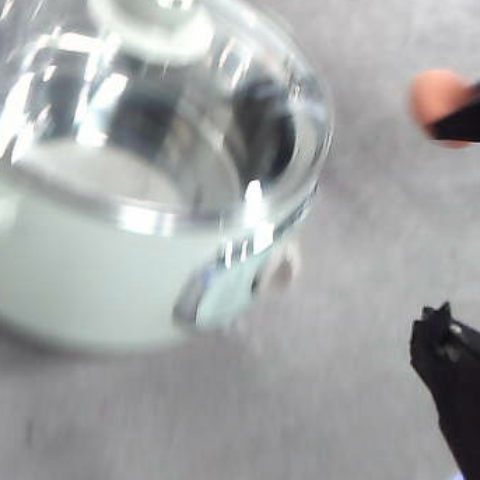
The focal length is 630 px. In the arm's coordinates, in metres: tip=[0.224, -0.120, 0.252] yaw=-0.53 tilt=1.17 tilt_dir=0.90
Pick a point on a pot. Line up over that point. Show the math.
Pot: at (97, 246)
Spot straight below the gripper: below the image
Gap right in the image ≈ -0.014 m
Gap up in the image ≈ 0.121 m
Image right, in the arm's axes = (cos(yaw), sin(yaw)) = (cos(-0.53), sin(-0.53)) = (0.863, -0.506)
Image up, in the arm's axes = (-sin(yaw), cos(yaw)) = (0.506, 0.863)
Move = gap right × image right + gap up × image up = -0.014 × (0.863, -0.506) + 0.121 × (0.506, 0.863) = (0.049, 0.112) m
New position = tip + move = (0.224, -0.120) + (0.049, 0.112) = (0.273, -0.008) m
Length of the move = √(0.049² + 0.112²) = 0.122 m
Lined up already (within 0.02 m)? 0.122 ≥ 0.02, so no
